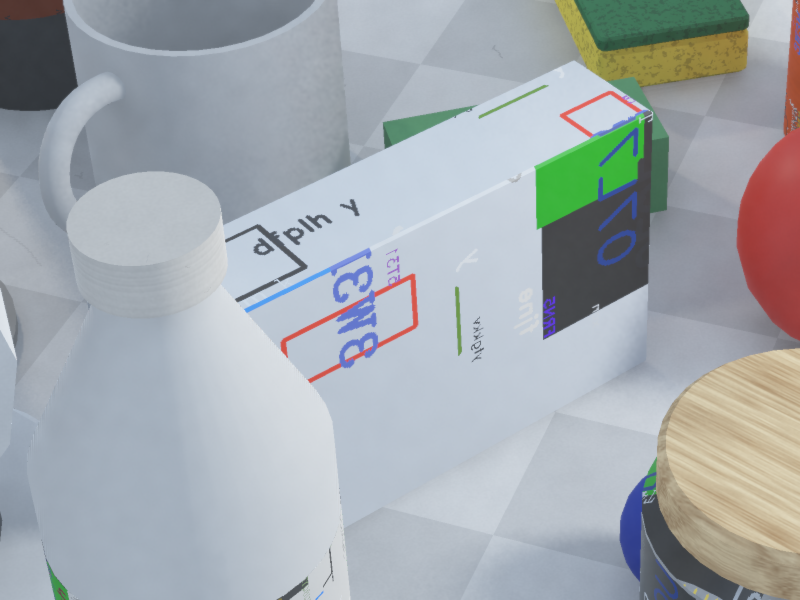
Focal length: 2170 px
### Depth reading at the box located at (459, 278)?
approx. 61 centimetres

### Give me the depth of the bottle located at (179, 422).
approx. 43 centimetres

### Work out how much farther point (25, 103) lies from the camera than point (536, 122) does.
approx. 19 centimetres

